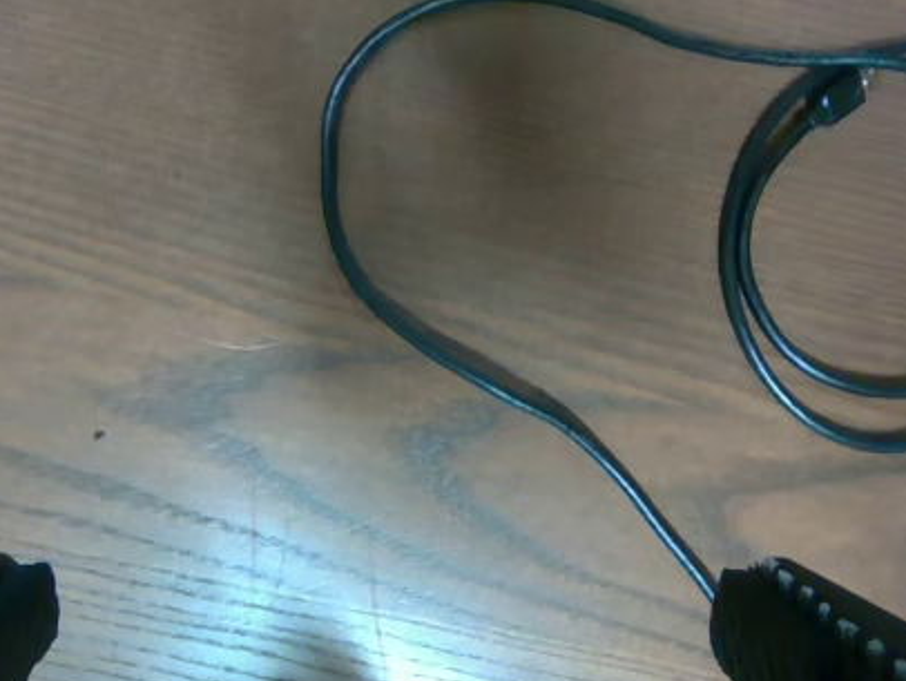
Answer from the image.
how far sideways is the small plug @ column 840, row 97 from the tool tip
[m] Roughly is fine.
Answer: Right 0.18m
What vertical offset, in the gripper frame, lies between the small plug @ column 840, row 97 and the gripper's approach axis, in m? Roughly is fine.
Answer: Up 0.03m
